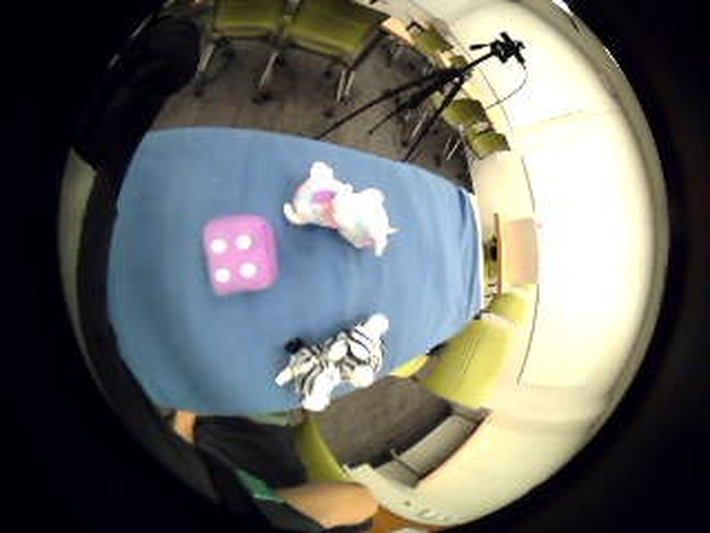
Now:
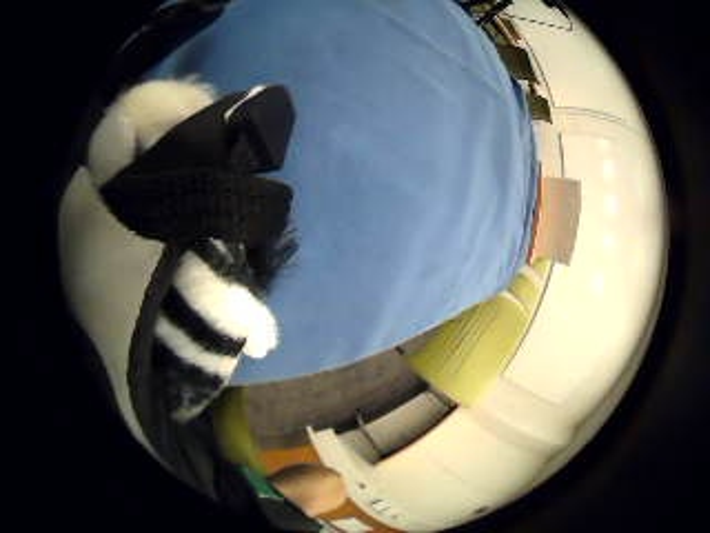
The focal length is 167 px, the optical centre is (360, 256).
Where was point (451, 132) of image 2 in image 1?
[408, 302]
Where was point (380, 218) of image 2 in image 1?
[391, 339]
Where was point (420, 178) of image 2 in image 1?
[399, 325]
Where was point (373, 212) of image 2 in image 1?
[389, 339]
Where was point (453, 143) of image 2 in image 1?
[409, 305]
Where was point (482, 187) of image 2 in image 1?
[425, 308]
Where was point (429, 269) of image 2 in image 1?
[406, 344]
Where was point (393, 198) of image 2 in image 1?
[393, 334]
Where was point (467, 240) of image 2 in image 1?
[420, 329]
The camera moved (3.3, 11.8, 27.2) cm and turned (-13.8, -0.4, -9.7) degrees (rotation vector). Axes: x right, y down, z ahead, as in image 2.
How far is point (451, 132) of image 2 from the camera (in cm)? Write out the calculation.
Match in image 1: (408, 302)
Lens distortion: too large to triangulate
Depth ≈ 8.9 cm
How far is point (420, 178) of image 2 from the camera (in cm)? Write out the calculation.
Match in image 1: (399, 325)
Lens distortion: too large to triangulate
Depth ≈ 8.6 cm
